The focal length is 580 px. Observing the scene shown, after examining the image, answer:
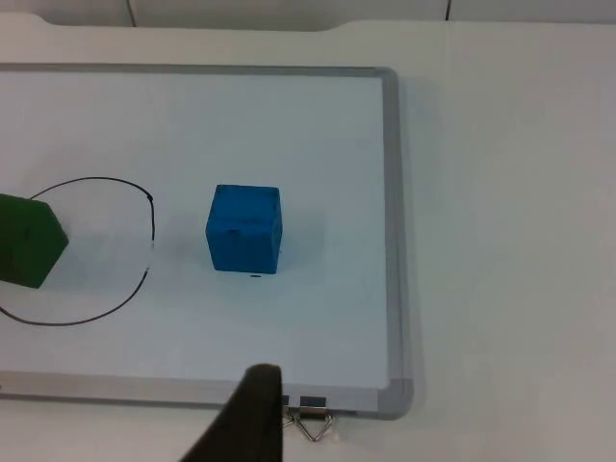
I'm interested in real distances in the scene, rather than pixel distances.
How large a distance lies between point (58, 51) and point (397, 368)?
0.547 metres

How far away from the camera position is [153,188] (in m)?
0.528

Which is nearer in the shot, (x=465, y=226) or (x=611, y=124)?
(x=465, y=226)

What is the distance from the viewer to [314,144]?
0.556 metres

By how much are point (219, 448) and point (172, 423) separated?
1.087 feet

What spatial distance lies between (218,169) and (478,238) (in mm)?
239

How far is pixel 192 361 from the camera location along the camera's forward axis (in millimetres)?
416

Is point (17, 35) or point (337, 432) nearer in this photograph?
point (337, 432)

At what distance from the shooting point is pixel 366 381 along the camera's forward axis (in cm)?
40.1

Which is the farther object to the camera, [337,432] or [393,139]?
[393,139]

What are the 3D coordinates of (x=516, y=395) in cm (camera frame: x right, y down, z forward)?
(14.0, 9.9, 39.6)

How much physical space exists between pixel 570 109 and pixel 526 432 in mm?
345

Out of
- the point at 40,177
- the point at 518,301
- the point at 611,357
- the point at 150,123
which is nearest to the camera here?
the point at 611,357

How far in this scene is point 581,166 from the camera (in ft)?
1.742

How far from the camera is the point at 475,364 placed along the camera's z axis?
412 mm

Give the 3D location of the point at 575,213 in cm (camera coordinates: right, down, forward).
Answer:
(22.5, -2.9, 49.6)

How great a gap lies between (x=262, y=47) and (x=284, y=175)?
22.0cm

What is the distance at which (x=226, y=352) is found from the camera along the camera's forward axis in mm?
419

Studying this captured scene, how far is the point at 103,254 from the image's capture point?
0.482 m

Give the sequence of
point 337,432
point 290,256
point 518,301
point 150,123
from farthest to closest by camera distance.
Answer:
point 150,123 > point 290,256 > point 518,301 > point 337,432

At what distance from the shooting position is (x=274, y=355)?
416 millimetres

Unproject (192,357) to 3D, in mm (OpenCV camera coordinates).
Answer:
(-82, 78, 418)

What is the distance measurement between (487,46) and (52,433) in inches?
22.46
